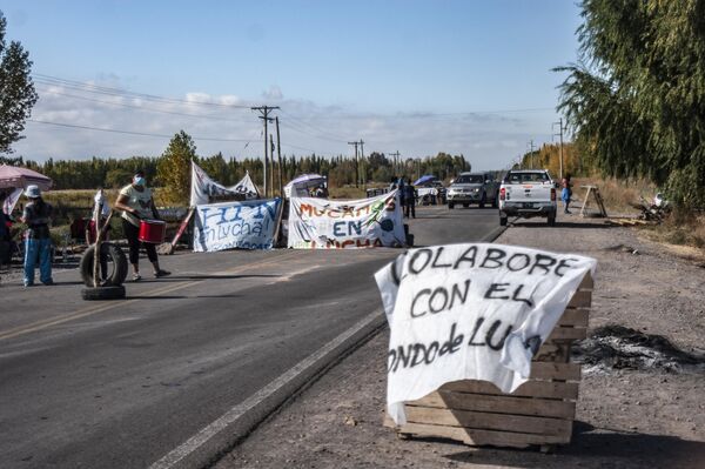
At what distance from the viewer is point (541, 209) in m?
29.5

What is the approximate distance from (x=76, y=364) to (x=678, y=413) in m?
5.39

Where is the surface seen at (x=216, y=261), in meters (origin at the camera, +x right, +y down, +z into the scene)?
(-3.09, 0.62, 19.53)

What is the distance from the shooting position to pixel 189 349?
883 centimetres

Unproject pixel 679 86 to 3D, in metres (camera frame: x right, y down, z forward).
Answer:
(7.94, -3.59, 20.80)

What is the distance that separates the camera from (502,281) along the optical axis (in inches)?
206

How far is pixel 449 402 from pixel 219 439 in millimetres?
1551

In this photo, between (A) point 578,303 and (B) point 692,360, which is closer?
(A) point 578,303

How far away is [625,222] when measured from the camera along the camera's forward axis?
102ft

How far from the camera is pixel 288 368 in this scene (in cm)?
783

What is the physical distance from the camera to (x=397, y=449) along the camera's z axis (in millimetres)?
5469

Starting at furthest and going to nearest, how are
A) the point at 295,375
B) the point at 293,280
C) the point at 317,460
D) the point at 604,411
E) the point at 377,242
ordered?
the point at 377,242
the point at 293,280
the point at 295,375
the point at 604,411
the point at 317,460

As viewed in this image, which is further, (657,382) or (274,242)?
(274,242)

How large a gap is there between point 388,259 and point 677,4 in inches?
334

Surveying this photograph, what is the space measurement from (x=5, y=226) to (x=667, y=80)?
1658cm

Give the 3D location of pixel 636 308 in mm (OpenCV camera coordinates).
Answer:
(3680, 960, 11117)

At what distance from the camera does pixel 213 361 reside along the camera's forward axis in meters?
8.23

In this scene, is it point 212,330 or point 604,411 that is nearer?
point 604,411

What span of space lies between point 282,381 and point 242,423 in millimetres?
1277

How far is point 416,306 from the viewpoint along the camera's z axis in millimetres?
5395

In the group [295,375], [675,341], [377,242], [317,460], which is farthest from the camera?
[377,242]

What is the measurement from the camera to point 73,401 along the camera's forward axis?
6.82 m

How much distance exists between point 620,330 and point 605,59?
19.0 meters
